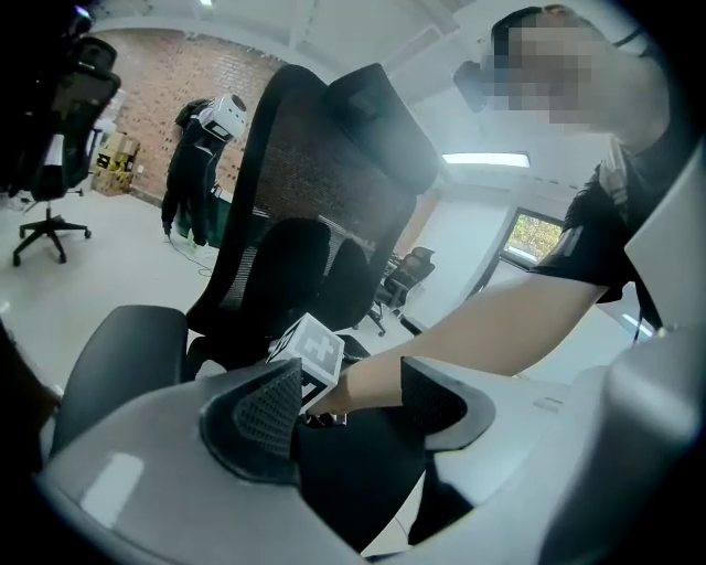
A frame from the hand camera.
lens-to-point at <270, 139> distance:
0.21m
farther object (the point at <475, 275> | the point at <420, 132>):
the point at <475, 275>
direct distance the point at <410, 149>–the point at <270, 139>:
0.32m
the point at <410, 149> distance from lens:
0.34m
